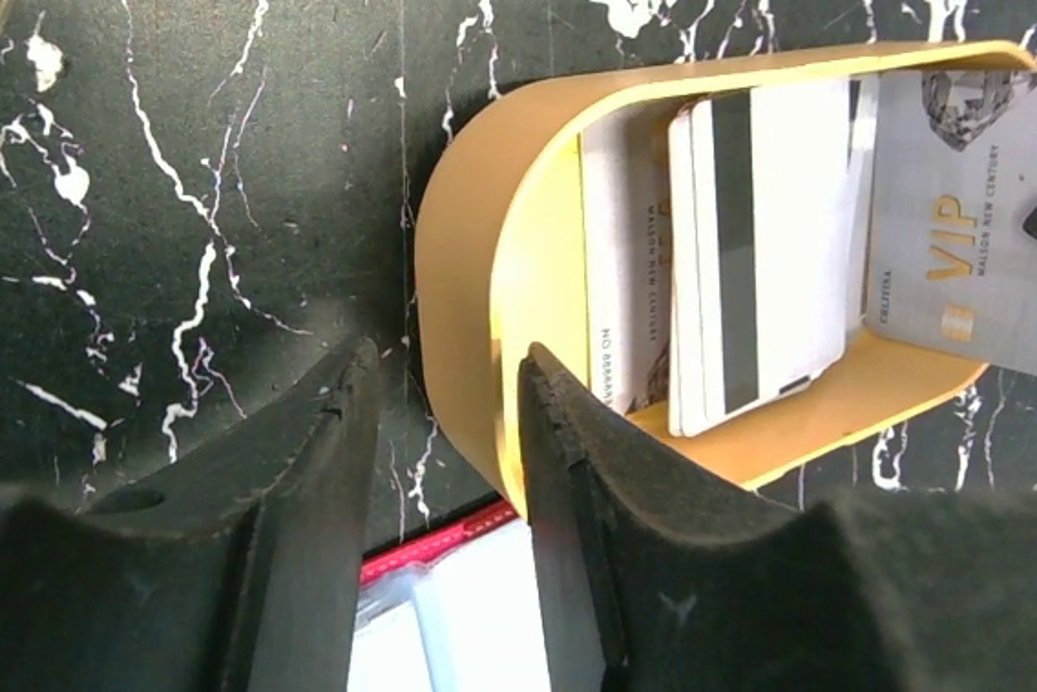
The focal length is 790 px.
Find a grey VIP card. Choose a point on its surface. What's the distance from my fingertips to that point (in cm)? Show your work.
Where the fingertips would meet: pixel (444, 356), depth ≈ 14.9 cm
Grey VIP card: pixel (975, 227), depth ≈ 21.7 cm
Forward = object depth − fingertip depth = 21.7 − 14.9 = 6.8 cm
Right of the fingertips ≈ 14.6 cm
Down from the fingertips ≈ -2.7 cm
Distance = √(forward² + right² + down²) = √(6.8² + 14.6² + (-2.7)²) = 16.3 cm
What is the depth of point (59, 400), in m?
0.154
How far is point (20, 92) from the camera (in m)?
0.139
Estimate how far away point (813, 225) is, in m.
0.212
